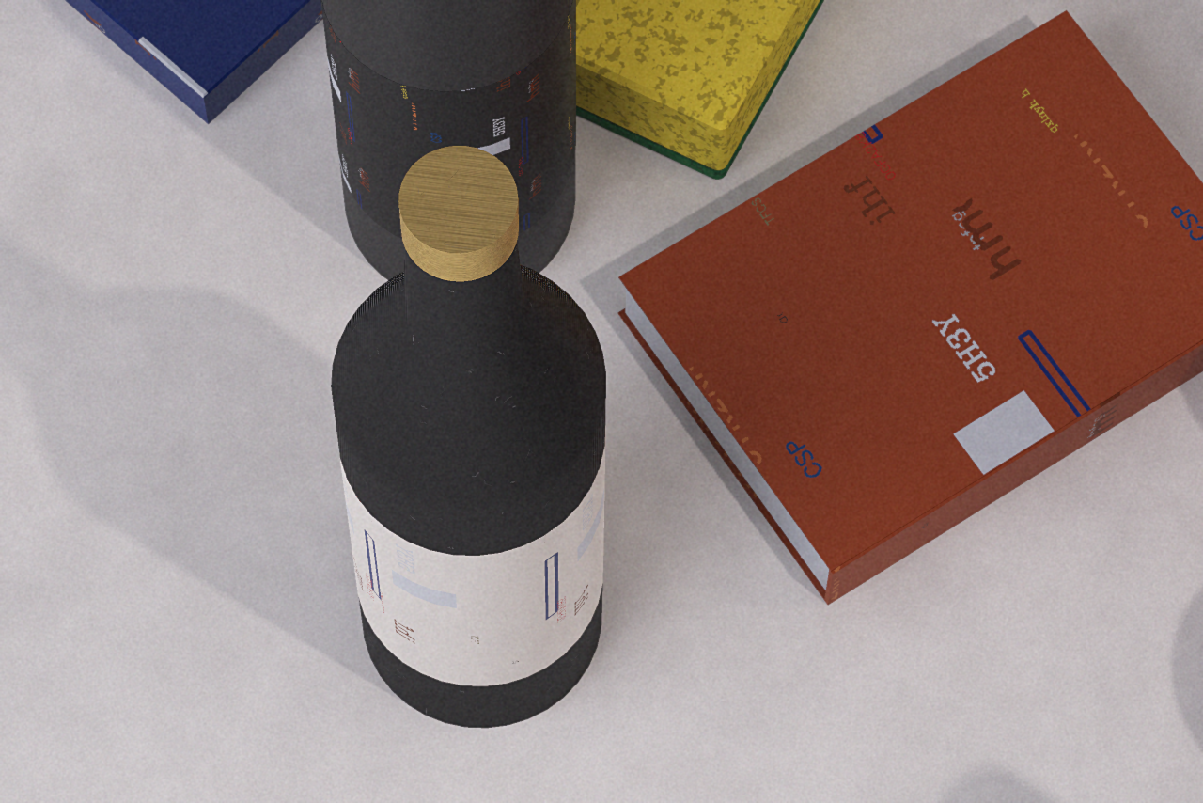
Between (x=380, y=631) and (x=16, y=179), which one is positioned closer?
(x=380, y=631)

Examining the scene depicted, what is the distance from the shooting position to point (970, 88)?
4.590 ft

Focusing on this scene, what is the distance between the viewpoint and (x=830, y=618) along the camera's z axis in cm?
135.8

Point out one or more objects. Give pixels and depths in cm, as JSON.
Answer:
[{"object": "book", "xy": [936, 305], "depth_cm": 136.9}]

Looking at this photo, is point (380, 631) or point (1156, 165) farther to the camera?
point (1156, 165)

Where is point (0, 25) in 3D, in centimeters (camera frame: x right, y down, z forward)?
(-20.1, -12.6, 143.8)

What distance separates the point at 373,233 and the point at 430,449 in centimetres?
23.1

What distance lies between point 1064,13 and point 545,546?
0.307 meters

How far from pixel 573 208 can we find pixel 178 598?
18.3cm

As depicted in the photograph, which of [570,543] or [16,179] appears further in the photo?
[16,179]

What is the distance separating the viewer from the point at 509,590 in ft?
4.048

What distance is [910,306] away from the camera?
1368mm

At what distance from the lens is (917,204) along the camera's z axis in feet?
4.536

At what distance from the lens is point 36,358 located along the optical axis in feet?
4.564

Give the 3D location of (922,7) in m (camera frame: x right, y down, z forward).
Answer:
(0.108, -0.132, 1.443)

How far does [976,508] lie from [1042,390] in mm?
44

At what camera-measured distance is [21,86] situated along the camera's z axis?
1429mm

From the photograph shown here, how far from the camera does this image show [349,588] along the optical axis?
1.361 meters
